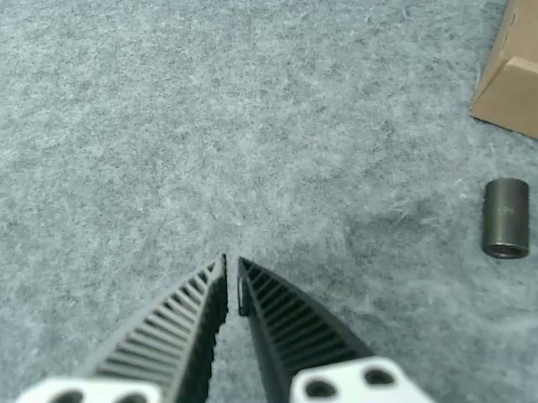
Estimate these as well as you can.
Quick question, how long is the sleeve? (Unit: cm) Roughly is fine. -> close to 4 centimetres
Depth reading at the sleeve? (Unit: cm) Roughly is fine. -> It's about 16 centimetres away.
